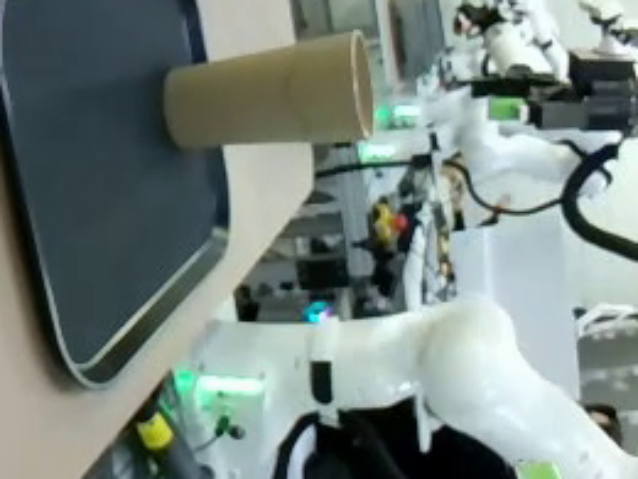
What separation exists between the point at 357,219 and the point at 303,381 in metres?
1.511

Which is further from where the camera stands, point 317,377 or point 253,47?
point 317,377

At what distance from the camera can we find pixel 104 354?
56.4 centimetres

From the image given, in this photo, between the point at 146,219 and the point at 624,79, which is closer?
the point at 146,219

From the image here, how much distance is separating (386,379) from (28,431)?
2.071ft

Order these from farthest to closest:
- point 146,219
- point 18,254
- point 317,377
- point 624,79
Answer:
1. point 317,377
2. point 624,79
3. point 146,219
4. point 18,254

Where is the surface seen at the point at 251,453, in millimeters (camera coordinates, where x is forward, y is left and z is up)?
(1119, 82, -272)

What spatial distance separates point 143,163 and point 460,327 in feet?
1.589

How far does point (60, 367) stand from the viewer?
20.31 inches

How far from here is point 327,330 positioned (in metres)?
1.089

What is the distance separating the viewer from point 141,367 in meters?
0.622

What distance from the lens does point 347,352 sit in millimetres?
1060

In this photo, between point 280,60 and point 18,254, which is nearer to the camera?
point 18,254

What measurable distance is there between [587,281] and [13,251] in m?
5.230

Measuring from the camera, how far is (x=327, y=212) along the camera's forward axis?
2730 mm

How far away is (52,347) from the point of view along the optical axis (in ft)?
1.671

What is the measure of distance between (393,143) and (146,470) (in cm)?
187.3

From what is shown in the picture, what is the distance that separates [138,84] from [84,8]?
94 millimetres

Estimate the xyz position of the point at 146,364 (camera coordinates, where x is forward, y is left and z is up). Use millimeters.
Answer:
(635, 123, -91)

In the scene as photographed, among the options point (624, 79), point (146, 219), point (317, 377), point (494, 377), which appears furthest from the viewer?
point (317, 377)

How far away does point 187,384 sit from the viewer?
1.056m

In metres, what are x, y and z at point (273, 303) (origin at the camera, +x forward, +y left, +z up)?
(3.040, 0.152, -0.217)

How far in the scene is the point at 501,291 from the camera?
2639 mm
